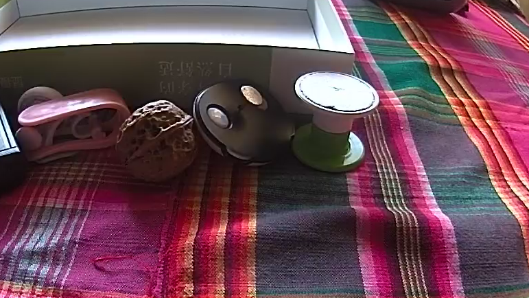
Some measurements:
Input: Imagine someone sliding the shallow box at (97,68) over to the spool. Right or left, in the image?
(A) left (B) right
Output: B
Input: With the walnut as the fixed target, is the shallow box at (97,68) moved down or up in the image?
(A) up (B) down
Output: B
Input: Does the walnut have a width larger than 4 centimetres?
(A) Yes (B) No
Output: B
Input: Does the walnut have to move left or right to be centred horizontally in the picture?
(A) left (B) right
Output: B
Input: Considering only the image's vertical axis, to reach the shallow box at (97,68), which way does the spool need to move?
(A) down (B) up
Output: B
